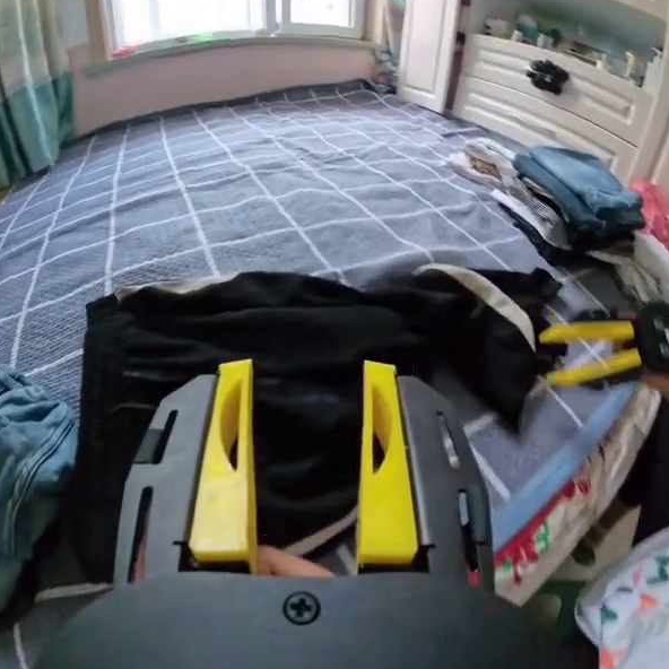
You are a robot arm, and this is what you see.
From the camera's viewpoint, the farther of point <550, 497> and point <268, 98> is point <268, 98>.
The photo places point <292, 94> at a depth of 62.9 inches.
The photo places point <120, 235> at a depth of 22.9 inches.
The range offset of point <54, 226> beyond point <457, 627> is 23.0 inches.
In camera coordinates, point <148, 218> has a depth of 24.7 inches.
